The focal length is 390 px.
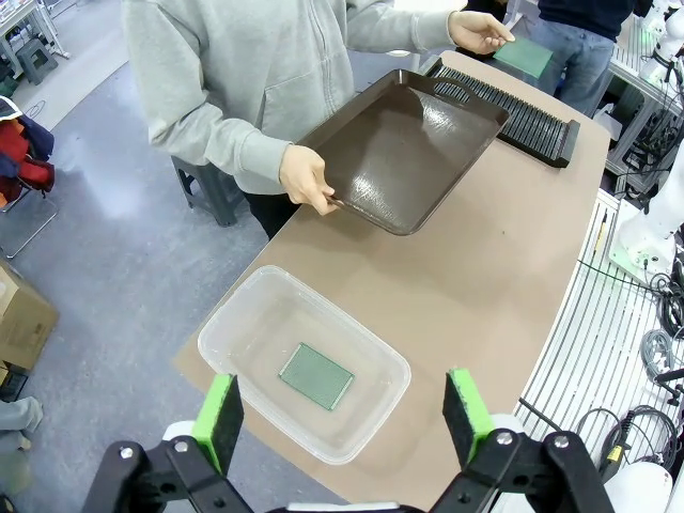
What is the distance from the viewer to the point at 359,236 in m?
0.806

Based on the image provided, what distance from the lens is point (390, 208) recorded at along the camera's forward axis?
0.620m

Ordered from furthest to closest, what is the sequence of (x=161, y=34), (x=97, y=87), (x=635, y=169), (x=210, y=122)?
(x=97, y=87) > (x=635, y=169) > (x=210, y=122) > (x=161, y=34)

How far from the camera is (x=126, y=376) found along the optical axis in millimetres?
1534

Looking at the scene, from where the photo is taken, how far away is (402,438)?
0.628 m

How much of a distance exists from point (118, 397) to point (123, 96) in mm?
2183

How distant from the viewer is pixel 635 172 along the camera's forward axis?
5.629 feet

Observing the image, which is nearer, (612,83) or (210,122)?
(210,122)

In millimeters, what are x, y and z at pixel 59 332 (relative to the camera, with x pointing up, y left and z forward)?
(-379, 1496, 1619)

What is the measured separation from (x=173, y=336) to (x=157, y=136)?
49.24 inches

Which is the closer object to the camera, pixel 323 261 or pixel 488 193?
pixel 323 261

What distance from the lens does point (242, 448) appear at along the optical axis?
1.394 metres

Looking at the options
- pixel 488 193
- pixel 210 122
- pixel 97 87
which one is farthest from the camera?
pixel 97 87

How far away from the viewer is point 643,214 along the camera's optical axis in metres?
0.820

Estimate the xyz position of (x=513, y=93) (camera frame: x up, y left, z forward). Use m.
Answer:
(0.496, -0.505, 0.991)

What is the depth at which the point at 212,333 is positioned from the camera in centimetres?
63.5

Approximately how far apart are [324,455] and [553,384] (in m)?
0.576

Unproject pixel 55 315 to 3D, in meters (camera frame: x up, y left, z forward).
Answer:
(-0.290, 1.524, 1.623)

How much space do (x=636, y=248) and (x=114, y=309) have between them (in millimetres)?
2144

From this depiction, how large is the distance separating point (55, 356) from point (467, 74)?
221.5 centimetres

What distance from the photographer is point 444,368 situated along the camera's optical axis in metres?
0.681

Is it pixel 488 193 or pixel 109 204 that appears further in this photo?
pixel 109 204

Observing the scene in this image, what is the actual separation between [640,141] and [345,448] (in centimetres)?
228.9
